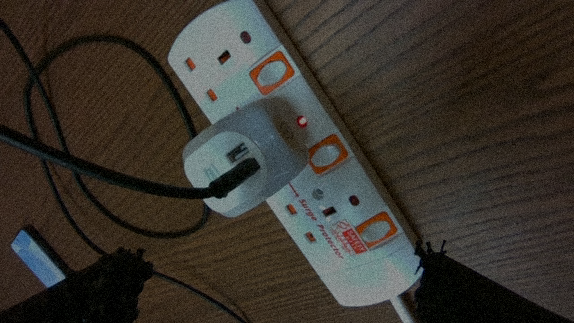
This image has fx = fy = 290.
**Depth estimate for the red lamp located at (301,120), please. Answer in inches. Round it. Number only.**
6

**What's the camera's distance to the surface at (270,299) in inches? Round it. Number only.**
10

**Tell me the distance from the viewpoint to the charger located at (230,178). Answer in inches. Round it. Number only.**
5

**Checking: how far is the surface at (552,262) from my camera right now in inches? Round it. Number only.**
6

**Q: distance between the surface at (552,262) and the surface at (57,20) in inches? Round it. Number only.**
15

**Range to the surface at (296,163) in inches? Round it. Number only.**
6

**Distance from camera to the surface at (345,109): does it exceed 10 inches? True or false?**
False

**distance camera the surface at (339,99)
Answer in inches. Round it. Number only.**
7

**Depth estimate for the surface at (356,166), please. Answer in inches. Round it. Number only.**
6

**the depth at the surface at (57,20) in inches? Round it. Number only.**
9

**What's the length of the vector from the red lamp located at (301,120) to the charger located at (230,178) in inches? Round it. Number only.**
2

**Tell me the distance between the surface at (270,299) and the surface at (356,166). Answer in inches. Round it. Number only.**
7

